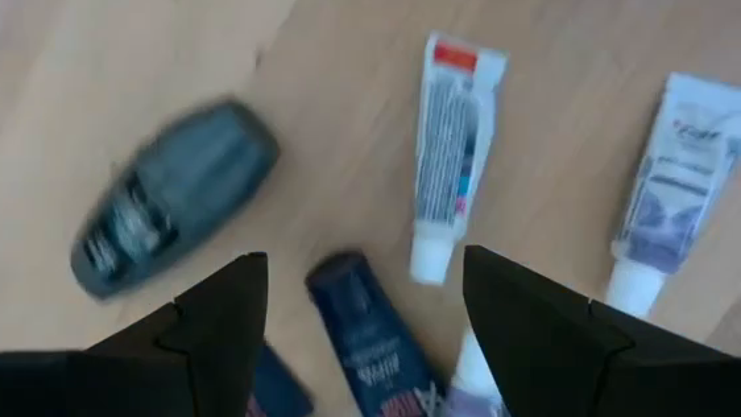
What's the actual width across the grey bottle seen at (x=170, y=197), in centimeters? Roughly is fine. About 4 centimeters.
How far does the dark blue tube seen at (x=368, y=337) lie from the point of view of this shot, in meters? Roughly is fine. About 0.18 meters.
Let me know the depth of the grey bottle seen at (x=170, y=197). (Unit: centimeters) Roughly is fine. About 16 centimeters.
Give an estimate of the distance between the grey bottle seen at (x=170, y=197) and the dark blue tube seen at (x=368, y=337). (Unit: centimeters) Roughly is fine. About 10 centimeters.
